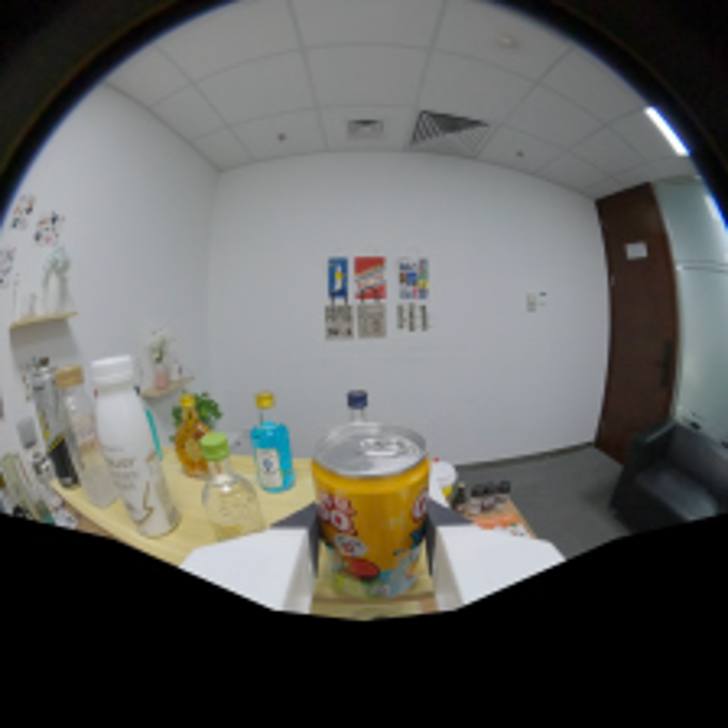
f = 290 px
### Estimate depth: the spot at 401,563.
10.4 centimetres

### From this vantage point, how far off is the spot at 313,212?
179.8 centimetres

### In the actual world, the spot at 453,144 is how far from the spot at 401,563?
235.0 centimetres

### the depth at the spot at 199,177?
146.9 centimetres

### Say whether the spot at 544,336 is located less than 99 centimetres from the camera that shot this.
no

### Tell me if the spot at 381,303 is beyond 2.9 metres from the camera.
no

